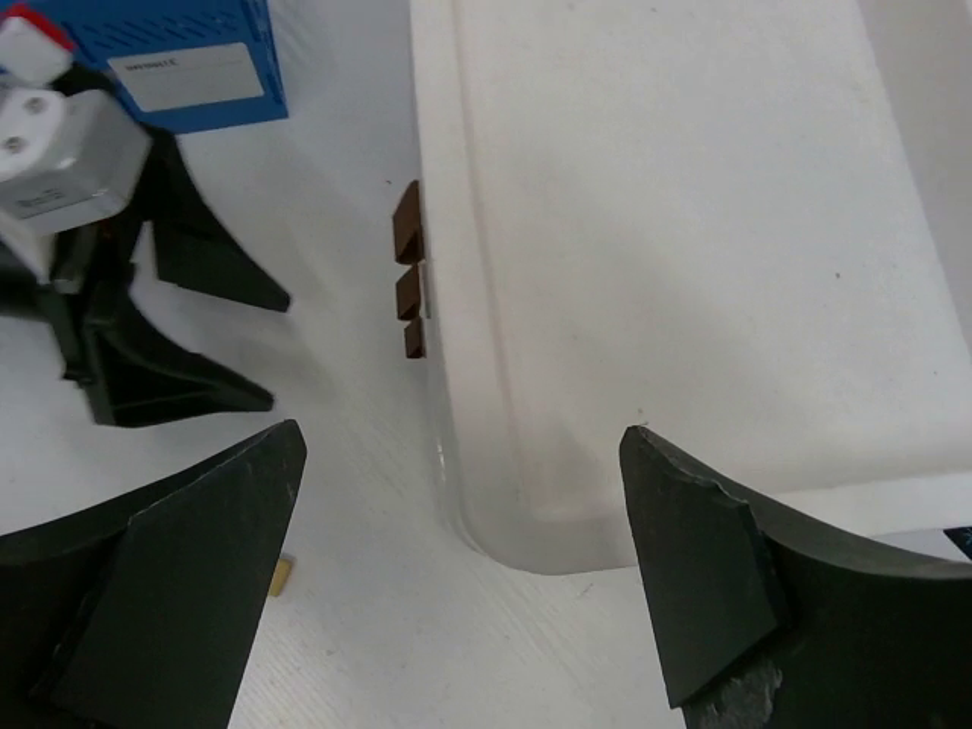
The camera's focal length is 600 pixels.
How far am I from the box near (193, 67), measured at the fingertips?
About 15.1in.

